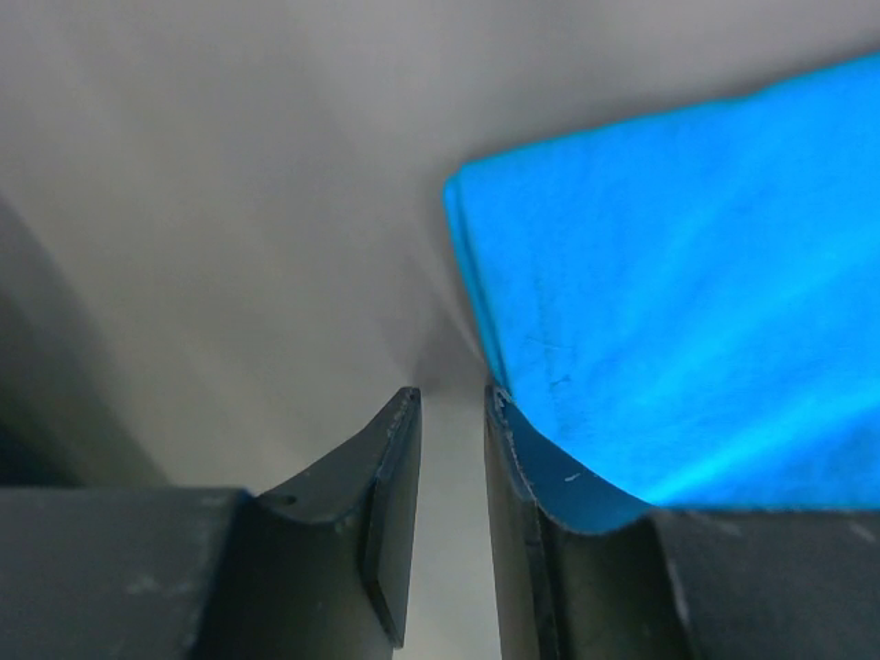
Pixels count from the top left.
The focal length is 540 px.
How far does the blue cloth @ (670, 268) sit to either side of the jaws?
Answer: 5.0 centimeters right
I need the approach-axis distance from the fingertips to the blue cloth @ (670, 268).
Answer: 0.8 centimeters
